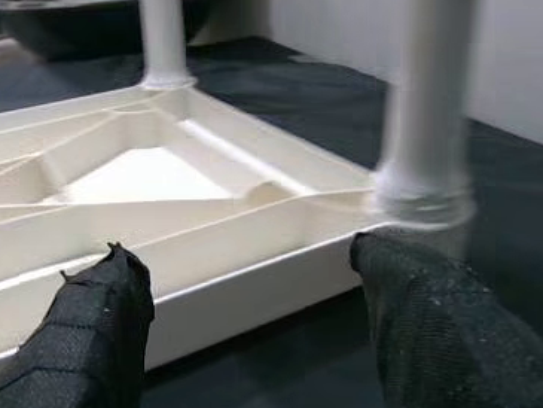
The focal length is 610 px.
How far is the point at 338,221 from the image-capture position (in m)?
0.309

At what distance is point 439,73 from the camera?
0.273m

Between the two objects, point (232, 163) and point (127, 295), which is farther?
point (232, 163)

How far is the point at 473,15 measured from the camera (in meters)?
0.265

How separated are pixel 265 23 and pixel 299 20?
0.296 ft

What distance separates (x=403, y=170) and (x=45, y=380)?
249 mm

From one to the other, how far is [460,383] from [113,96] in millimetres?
473

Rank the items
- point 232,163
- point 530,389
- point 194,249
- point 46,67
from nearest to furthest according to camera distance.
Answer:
point 530,389 < point 194,249 < point 232,163 < point 46,67

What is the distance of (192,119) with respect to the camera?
1.655 feet

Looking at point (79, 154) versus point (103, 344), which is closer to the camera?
point (103, 344)

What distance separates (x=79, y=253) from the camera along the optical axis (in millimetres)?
316

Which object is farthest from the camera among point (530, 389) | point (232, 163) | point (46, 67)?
point (46, 67)

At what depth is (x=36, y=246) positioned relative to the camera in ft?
1.006

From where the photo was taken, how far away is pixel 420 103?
0.922ft

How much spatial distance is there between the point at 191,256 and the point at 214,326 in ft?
0.113

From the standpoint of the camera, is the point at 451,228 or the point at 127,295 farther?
the point at 451,228

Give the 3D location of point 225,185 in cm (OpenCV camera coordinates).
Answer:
(-3.2, -1.3, 41.1)

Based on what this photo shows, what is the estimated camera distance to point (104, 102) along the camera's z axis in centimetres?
49.5

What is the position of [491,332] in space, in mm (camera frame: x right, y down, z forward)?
(25, 15, 73)

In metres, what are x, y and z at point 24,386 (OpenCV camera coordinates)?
(-0.027, 0.020, 0.065)

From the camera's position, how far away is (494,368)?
6.8 cm

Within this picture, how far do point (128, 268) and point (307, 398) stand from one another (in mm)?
157
